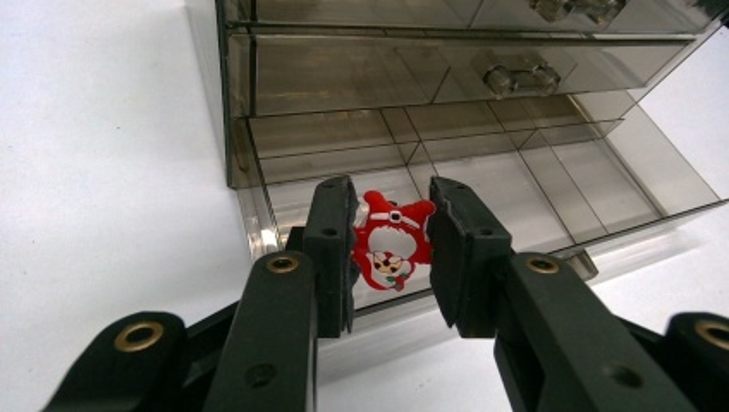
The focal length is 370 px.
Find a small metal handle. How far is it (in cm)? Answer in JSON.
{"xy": [600, 16], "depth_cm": 13.3}
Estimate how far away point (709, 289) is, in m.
0.19
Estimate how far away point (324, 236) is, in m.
0.08
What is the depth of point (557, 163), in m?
0.21
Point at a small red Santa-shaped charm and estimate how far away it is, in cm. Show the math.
Position in the image: (392, 244)
Edges: (389, 288), (395, 206)
Span in pixels = √((395 − 389)² + (288 − 206)²) = 82 px
Physical span ≈ 2.2 cm
Distance from the camera = focal length × physical span ÷ span in pixels = 370 × 2.2 ÷ 82 = 9.9 cm
